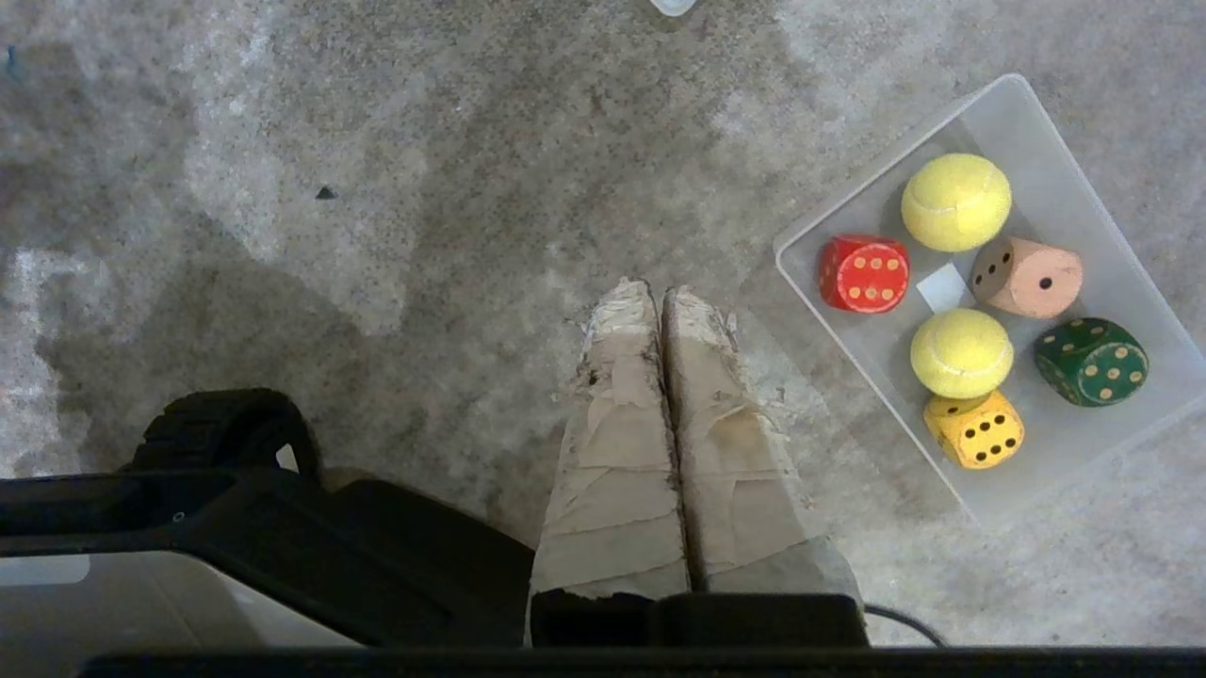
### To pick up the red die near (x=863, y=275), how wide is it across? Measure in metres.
0.058 metres

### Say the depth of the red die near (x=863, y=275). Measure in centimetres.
40.1 centimetres

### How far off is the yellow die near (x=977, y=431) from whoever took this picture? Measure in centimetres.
42.4 centimetres

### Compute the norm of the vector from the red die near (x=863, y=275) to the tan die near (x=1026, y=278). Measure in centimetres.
10.7 centimetres

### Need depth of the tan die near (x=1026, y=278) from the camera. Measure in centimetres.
39.6 centimetres

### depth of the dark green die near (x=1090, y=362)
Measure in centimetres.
40.6 centimetres

